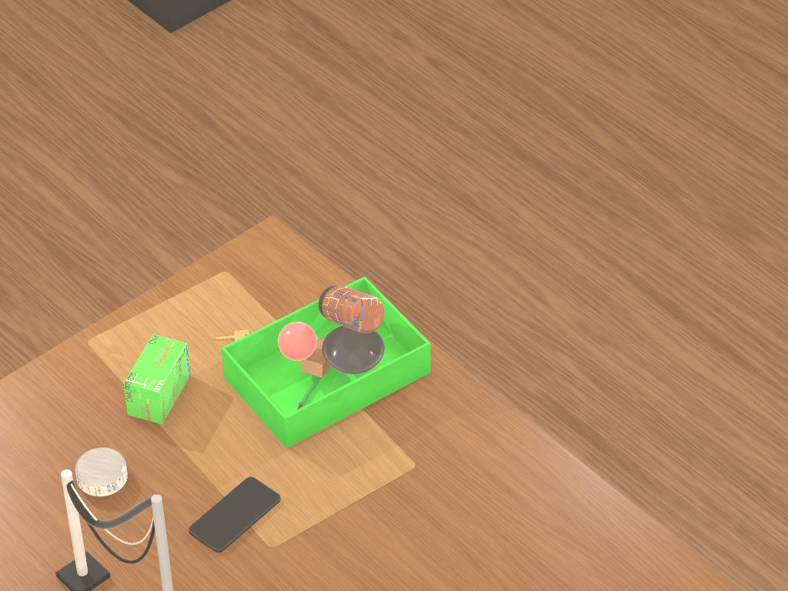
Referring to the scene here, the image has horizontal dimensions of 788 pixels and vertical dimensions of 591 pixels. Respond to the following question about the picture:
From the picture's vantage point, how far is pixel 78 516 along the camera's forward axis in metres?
3.849

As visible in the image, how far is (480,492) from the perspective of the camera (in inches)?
160.69

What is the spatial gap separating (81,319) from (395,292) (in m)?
0.680

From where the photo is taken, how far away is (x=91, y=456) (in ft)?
13.450

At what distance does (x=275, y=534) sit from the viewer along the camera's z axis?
4.022 meters

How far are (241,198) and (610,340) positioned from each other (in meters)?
0.926

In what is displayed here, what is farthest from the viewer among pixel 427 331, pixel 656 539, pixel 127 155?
pixel 127 155

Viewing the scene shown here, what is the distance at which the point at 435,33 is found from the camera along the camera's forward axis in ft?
19.500

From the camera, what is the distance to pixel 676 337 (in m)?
5.223

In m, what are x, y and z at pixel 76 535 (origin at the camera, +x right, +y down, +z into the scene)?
(-0.503, 0.381, 3.875)

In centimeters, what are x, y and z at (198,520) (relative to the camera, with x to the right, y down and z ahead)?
(-32.2, 37.1, 403.4)

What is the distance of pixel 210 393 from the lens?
424.2 centimetres

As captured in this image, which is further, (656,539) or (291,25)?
(291,25)

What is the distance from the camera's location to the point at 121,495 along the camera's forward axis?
4.084 m

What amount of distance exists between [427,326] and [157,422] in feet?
3.846

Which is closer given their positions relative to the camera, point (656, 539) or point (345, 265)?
point (656, 539)

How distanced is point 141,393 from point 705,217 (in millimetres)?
1775
